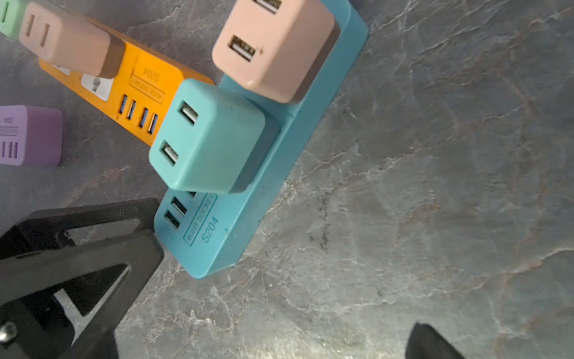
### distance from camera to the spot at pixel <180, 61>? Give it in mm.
The camera is separated from the spot at pixel <180, 61> by 234 millimetres.

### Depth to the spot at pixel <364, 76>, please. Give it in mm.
The z-distance from the camera to the spot at pixel <364, 76> is 180 millimetres.

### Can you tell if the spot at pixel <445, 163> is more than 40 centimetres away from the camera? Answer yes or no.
no

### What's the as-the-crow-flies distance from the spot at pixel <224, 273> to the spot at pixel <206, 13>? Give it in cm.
Between the spot at pixel <224, 273> and the spot at pixel <206, 13>, the distance is 16.2 centimetres.

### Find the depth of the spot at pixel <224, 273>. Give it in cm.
The depth of the spot at pixel <224, 273> is 22.3 centimetres.

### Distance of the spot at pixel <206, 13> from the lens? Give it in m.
The camera is separated from the spot at pixel <206, 13> by 0.223 metres.

